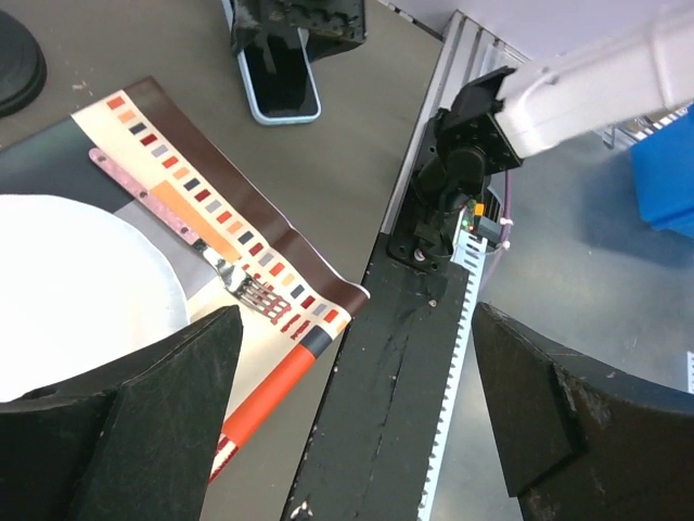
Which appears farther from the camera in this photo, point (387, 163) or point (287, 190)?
point (387, 163)

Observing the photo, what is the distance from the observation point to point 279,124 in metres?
0.444

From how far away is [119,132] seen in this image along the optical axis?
1.236 feet

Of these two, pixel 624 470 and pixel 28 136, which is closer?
pixel 624 470

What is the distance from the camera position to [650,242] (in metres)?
0.617

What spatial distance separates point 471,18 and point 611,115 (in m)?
0.416

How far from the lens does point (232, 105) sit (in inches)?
16.94

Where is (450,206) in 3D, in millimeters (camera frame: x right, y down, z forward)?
(104, -58, 450)

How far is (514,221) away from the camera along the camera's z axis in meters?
0.529

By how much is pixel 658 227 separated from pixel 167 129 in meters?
0.666

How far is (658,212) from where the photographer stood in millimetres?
599

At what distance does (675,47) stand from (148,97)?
16.21 inches

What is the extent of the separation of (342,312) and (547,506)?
0.301m

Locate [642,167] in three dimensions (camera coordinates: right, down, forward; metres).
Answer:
(0.439, -0.141, 0.634)

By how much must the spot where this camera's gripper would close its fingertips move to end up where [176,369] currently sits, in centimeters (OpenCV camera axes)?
(-4.1, 0.6, -5.2)

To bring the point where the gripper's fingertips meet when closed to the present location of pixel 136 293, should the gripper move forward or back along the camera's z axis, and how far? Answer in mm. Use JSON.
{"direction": "forward", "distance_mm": 167}

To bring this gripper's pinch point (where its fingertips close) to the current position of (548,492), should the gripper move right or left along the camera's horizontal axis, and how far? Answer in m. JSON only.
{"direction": "right", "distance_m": 0.041}

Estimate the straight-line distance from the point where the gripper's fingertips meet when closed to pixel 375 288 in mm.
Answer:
278

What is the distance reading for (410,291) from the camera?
1.440 ft

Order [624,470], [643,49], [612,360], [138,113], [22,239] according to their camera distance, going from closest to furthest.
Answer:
[624,470] → [643,49] → [22,239] → [138,113] → [612,360]

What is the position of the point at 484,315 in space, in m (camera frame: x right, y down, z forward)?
(0.042, 0.017, 0.136)

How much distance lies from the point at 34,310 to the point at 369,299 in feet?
0.895

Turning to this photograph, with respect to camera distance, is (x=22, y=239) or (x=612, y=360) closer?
(x=22, y=239)

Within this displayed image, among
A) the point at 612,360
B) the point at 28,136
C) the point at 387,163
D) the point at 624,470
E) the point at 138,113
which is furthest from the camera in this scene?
the point at 612,360

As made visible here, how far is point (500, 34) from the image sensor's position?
0.633m

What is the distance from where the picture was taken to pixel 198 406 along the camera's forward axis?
0.110m

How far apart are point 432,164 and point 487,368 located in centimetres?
33.8
